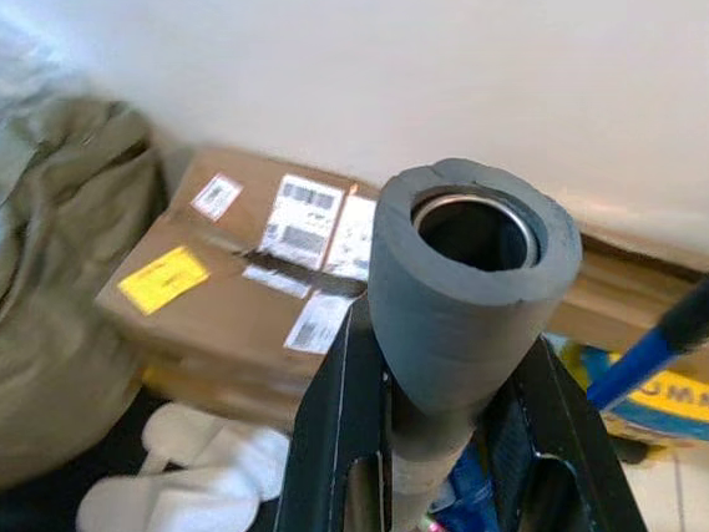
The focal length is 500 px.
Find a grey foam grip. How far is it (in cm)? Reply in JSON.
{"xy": [457, 324], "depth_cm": 6.0}
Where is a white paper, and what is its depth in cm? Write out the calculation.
Pixel: (350, 253)
Opposite edges: (345, 276), (364, 199)
Size in pixels = √((364 − 345)² + (276 − 199)²) = 79 px
Actual size ≈ 12.3 cm
Distance from the camera = focal length × actual size ÷ size in pixels = 500 × 12.3 ÷ 79 = 77.8 cm
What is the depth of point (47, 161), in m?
0.604
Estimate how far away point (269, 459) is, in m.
0.816
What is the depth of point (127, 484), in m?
0.778
